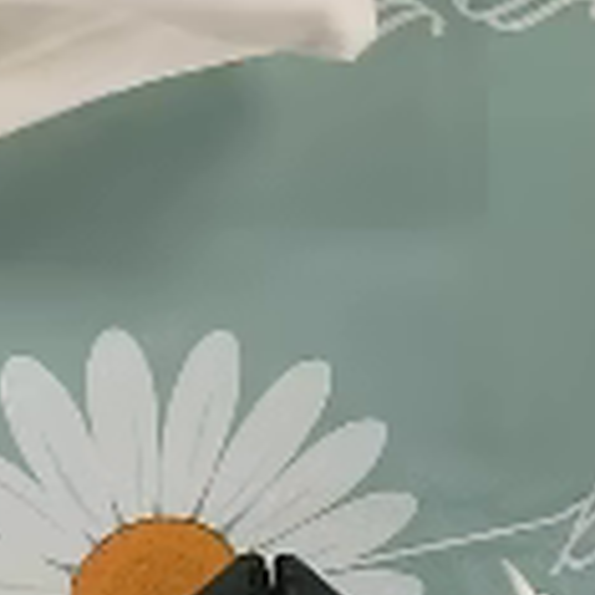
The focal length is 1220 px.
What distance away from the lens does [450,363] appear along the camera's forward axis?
27.1 centimetres

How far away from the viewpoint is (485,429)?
27.7 cm

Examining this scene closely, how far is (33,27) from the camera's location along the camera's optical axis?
23.1 cm

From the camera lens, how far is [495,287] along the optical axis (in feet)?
0.888

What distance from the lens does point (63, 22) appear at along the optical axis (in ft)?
0.762

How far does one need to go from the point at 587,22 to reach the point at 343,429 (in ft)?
0.330

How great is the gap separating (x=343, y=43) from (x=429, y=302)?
0.058 meters

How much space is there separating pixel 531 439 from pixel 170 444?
8.4 cm

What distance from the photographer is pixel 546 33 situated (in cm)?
26.2

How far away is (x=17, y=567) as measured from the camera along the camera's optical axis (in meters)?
0.252

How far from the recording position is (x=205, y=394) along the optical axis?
25.7 cm

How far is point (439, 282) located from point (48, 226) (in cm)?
8.4

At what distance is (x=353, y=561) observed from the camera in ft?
0.901

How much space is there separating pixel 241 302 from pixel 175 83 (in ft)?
0.151

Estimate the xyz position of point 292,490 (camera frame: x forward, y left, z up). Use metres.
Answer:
(0.267, 0.001, -0.043)

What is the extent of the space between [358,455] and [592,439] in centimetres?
5.8

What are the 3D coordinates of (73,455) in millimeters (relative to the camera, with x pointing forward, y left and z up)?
(251, 46, -33)

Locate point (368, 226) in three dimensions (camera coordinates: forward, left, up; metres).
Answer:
(0.260, -0.015, 0.015)
